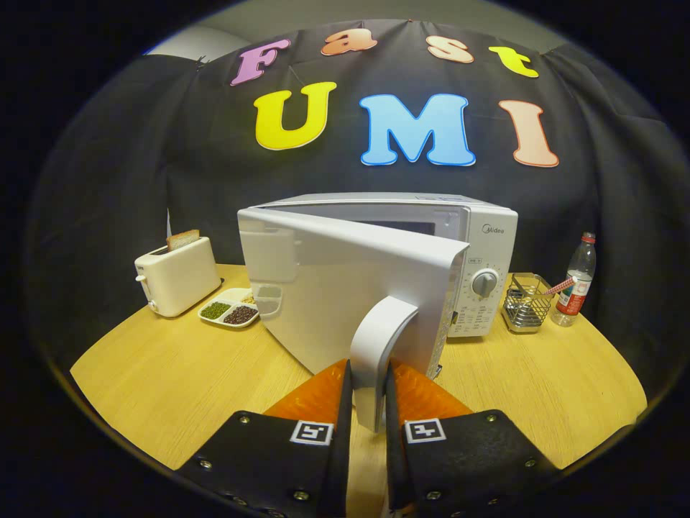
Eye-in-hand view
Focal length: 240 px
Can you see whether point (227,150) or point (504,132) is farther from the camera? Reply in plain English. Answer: Point (227,150) is the more distant one.
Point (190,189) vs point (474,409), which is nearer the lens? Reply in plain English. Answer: Looks like point (474,409).
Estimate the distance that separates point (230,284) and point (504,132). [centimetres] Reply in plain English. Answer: approx 99 centimetres
